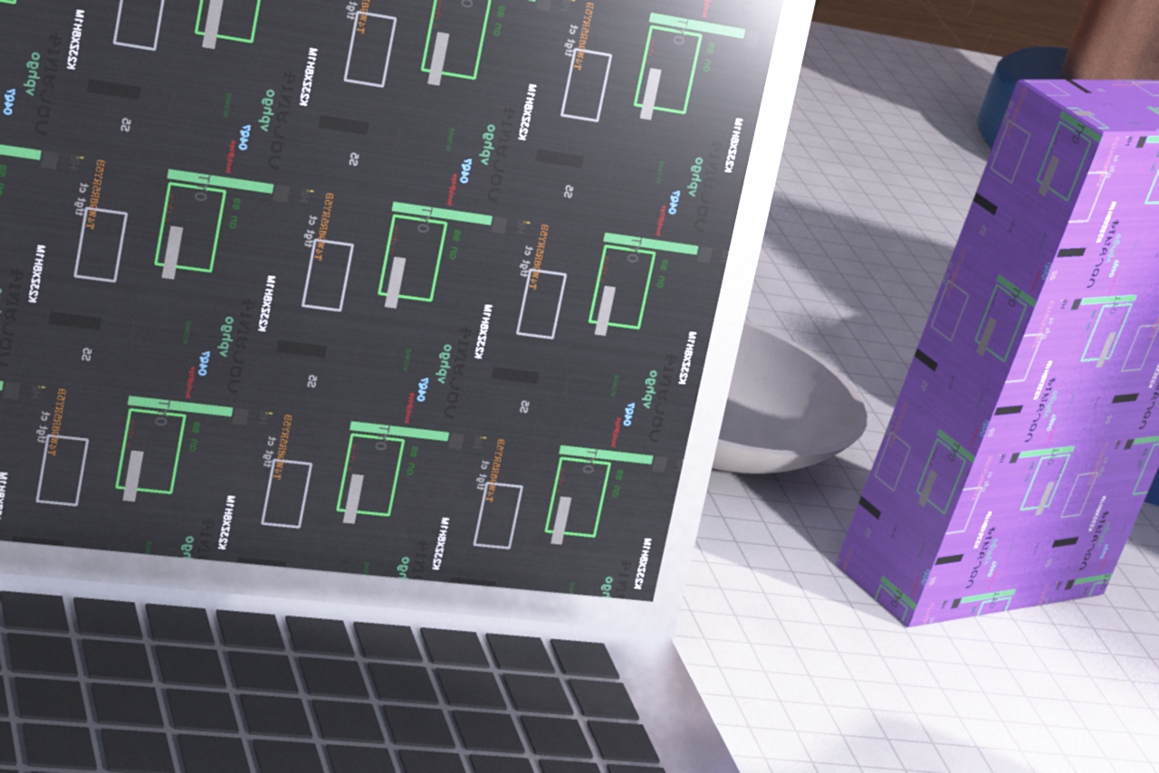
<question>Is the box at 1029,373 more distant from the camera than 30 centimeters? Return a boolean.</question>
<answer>True</answer>
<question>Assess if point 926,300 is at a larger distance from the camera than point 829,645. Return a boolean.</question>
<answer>True</answer>
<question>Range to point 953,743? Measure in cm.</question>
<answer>Approximately 80.8 centimeters</answer>
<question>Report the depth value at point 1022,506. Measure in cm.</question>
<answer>Approximately 86.3 centimeters</answer>
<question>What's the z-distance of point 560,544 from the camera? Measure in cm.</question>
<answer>Approximately 77.5 centimeters</answer>
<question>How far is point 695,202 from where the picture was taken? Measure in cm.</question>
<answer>Approximately 76.1 centimeters</answer>
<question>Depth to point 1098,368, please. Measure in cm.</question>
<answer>Approximately 84.8 centimeters</answer>
